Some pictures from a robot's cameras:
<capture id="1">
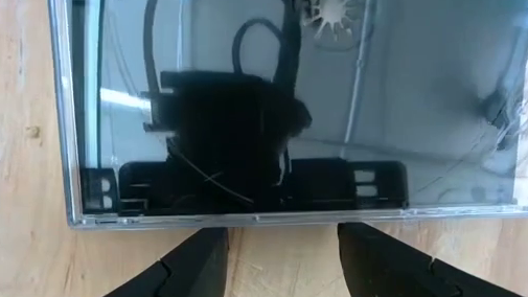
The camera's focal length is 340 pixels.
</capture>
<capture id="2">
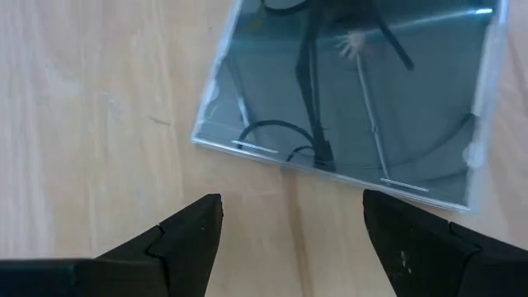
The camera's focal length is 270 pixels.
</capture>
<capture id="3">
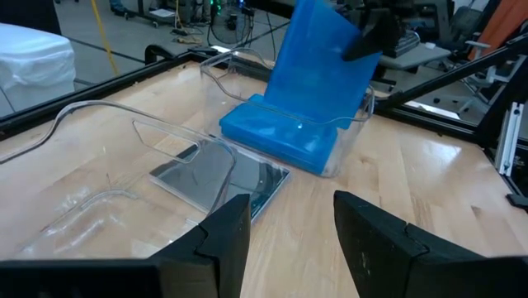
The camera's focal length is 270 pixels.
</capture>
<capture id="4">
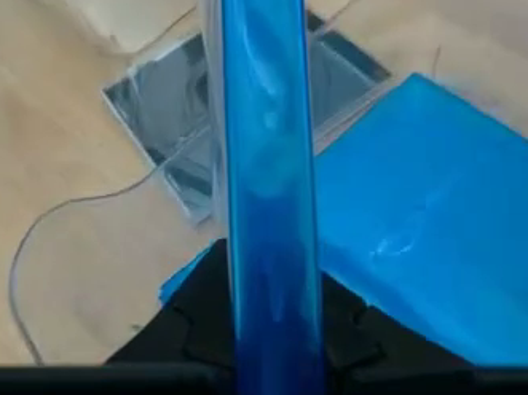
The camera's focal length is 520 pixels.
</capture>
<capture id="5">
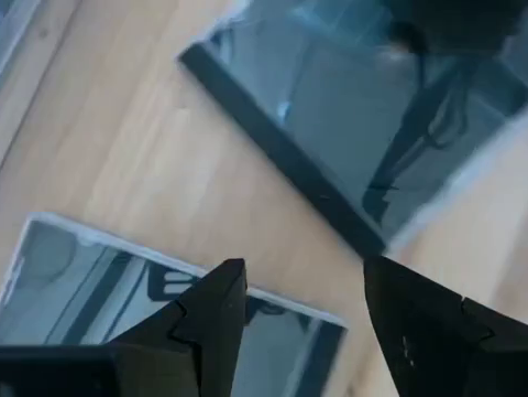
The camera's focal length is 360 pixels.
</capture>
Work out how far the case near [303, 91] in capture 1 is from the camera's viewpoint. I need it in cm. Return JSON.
{"result_cm": 9.1}
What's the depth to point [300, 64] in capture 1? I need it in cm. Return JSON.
{"result_cm": 9.1}
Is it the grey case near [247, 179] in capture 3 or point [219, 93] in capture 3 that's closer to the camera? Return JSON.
{"result": "grey case near [247, 179] in capture 3"}
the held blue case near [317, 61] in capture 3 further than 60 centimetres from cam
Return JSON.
{"result": false}
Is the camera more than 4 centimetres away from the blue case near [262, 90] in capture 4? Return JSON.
{"result": true}
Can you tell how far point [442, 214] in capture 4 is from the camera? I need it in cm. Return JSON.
{"result_cm": 22.5}
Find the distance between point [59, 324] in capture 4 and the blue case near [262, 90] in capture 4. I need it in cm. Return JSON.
{"result_cm": 25.1}
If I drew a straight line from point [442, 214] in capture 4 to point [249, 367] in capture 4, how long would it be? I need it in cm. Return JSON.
{"result_cm": 18.0}
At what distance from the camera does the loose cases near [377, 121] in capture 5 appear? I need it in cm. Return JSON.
{"result_cm": 16.2}
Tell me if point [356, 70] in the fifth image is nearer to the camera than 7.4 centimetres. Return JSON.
{"result": false}
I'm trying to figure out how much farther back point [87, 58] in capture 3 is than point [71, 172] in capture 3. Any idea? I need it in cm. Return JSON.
{"result_cm": 235.9}
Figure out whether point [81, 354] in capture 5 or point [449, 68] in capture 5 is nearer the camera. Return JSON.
{"result": "point [81, 354] in capture 5"}
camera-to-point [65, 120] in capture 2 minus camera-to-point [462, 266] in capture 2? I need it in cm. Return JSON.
{"result_cm": 8.4}
